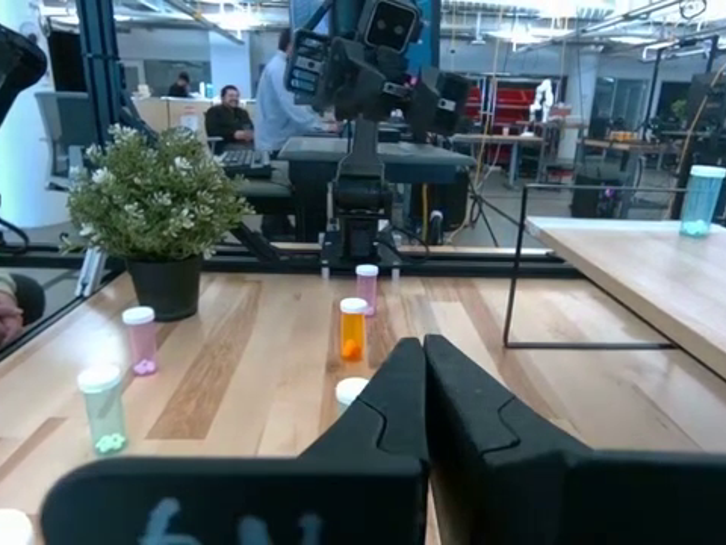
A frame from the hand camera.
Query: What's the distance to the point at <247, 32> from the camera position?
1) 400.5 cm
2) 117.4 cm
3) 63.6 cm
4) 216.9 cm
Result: 1
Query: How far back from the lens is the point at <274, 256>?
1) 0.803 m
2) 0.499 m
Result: 1
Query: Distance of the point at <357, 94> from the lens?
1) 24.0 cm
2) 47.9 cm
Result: 2
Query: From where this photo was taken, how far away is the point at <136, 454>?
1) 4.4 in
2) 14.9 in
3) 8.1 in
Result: 2
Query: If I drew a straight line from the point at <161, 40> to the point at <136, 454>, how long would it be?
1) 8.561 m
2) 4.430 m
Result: 2
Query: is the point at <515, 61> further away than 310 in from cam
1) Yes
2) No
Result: 2
